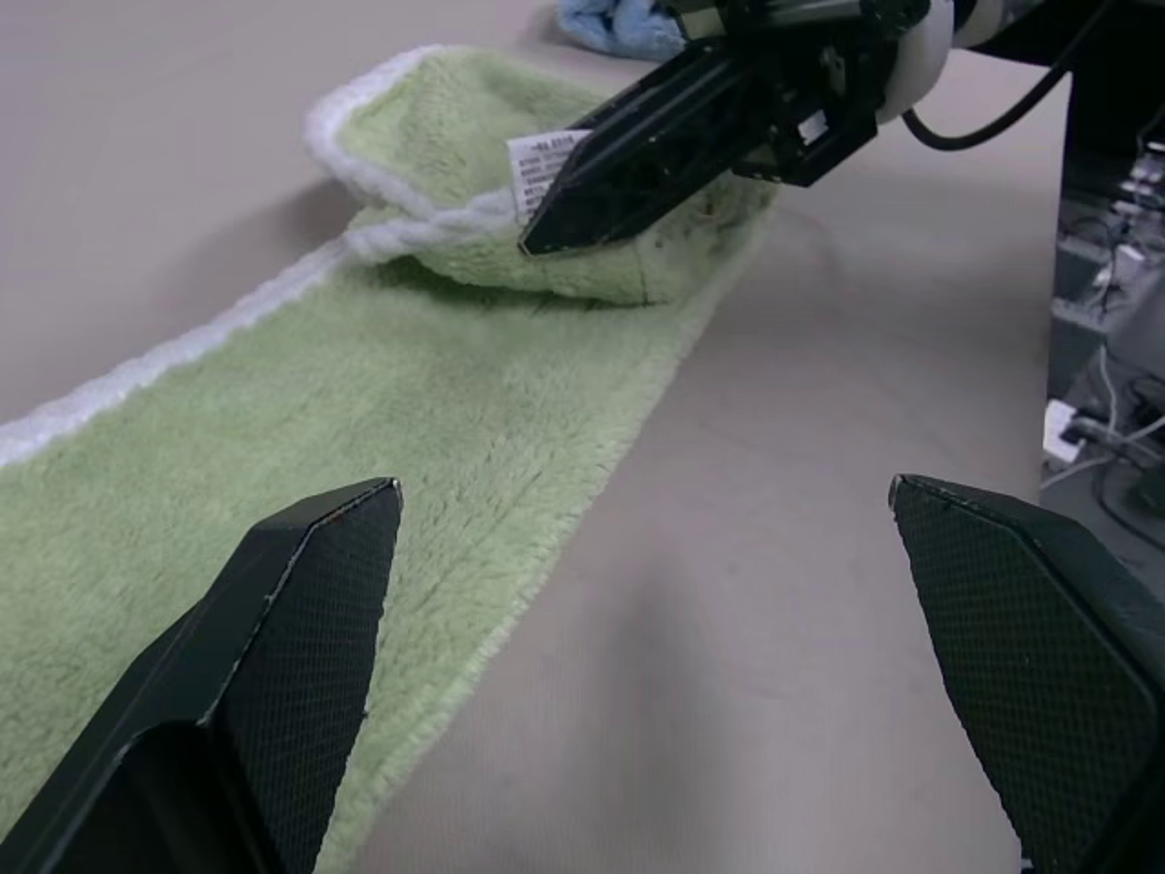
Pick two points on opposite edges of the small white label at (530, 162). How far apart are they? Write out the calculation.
Real span ≈ 1.4 cm
Edges: (508, 147), (554, 178)
Span in pixels = sqrt((554 - 508)^2 + (178 - 147)^2) = 55 px
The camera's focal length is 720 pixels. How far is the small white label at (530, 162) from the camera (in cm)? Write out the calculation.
Distance from the camera = focal length * real span / span in pixels = 720 * 1.4 / 55 = 18.3 cm
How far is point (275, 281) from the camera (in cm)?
22.3
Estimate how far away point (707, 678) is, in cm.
14.0
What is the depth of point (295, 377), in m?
0.18
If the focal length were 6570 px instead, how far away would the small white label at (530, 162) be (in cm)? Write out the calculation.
Distance from the camera = focal length * real span / span in pixels = 6570 * 1.4 / 55 = 167.2 cm
